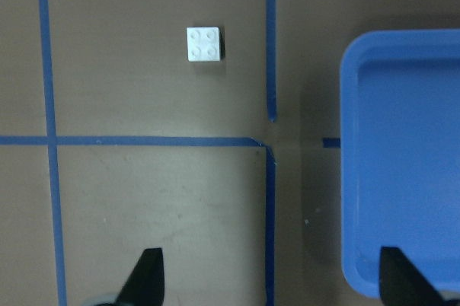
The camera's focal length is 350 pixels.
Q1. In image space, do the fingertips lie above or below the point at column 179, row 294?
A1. Above.

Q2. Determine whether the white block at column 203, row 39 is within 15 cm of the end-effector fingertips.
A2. No.

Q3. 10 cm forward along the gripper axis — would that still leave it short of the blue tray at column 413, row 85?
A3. Yes.

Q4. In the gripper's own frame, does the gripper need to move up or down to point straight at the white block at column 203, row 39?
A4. Up.

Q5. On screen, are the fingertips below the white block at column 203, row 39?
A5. Yes.

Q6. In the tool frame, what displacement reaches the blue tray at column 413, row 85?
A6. 163 mm to the right, 74 mm up, 223 mm forward.

